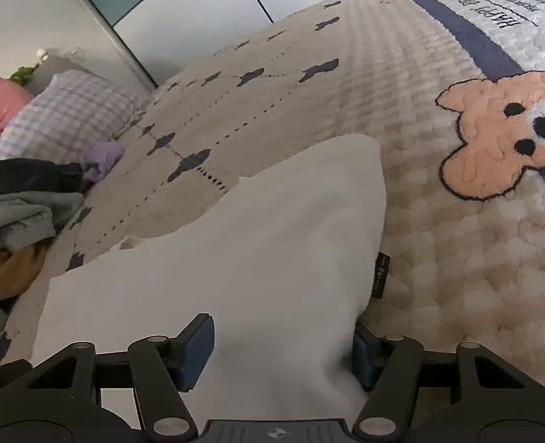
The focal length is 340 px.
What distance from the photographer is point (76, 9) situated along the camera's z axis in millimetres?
1463

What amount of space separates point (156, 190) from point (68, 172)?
39.1cm

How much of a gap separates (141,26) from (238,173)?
1807mm

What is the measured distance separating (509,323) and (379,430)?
0.088 metres

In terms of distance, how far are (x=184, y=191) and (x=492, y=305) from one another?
314 millimetres

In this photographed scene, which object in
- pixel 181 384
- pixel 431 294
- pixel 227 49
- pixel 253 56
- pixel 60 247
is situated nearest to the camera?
pixel 181 384

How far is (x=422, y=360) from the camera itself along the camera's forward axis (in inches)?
3.20

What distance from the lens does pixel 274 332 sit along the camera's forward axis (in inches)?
5.43

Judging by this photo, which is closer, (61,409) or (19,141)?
(61,409)

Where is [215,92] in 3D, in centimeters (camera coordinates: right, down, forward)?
(-11.5, -26.3, 67.4)

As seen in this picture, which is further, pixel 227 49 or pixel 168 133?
pixel 227 49

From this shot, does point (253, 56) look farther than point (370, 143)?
Yes

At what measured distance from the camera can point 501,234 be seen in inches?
5.22

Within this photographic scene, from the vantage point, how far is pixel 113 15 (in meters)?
1.584

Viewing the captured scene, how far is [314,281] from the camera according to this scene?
14.4cm

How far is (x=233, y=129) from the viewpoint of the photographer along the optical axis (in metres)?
0.440

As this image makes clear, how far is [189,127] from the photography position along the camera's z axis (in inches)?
22.52

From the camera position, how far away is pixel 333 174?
0.195 m

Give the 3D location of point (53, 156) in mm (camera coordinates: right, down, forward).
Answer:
(-601, -187, 818)

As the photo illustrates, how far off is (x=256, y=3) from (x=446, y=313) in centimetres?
173.3

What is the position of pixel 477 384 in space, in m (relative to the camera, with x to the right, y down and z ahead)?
(0.046, 0.035, 0.062)

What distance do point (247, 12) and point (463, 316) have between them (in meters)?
1.758

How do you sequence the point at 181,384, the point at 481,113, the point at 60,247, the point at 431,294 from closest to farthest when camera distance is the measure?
the point at 181,384 → the point at 431,294 → the point at 481,113 → the point at 60,247
